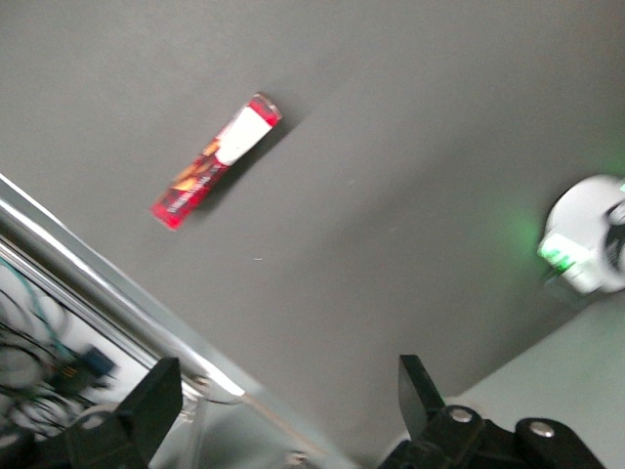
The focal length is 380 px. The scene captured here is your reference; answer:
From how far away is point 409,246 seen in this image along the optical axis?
676 millimetres

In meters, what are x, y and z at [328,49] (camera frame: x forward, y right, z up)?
(0.543, 0.019, 0.274)

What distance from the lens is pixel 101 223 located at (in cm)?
59.5

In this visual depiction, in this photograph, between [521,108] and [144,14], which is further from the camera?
[521,108]

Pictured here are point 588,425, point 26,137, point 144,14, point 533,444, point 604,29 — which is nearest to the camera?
point 533,444

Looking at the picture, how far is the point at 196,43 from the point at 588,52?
23.22 inches

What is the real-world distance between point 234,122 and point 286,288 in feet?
1.03

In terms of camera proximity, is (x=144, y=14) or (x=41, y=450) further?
(x=144, y=14)

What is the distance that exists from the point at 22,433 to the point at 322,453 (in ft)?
2.83

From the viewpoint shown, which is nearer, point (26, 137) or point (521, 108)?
point (26, 137)

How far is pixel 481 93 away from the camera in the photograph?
58.9 cm

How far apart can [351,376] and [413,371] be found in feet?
2.23

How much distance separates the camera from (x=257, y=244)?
64.2 centimetres

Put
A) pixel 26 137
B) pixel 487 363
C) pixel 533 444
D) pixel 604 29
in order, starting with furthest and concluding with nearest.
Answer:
pixel 487 363
pixel 604 29
pixel 26 137
pixel 533 444

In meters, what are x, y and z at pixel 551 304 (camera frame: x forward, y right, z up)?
(0.758, 0.476, -0.130)

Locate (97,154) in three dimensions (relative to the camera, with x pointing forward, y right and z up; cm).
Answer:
(55.6, -32.2, 12.5)

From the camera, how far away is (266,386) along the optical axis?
75.5cm

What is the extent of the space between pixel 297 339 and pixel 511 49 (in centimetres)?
60.1

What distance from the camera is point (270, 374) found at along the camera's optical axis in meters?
0.74

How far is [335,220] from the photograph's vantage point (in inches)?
25.26

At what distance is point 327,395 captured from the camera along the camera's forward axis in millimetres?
780

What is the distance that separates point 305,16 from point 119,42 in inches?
10.05

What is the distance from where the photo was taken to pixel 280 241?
64.5 centimetres
